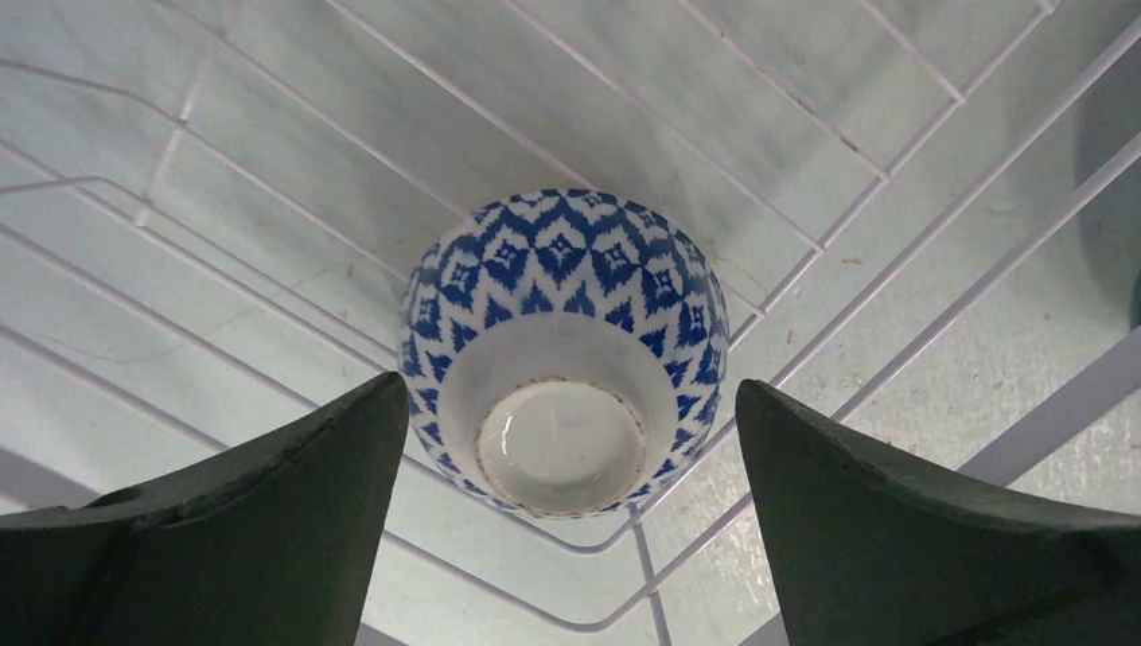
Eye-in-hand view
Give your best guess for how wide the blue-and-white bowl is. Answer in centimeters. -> 10.0 cm
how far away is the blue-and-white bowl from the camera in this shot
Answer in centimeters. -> 15.5 cm
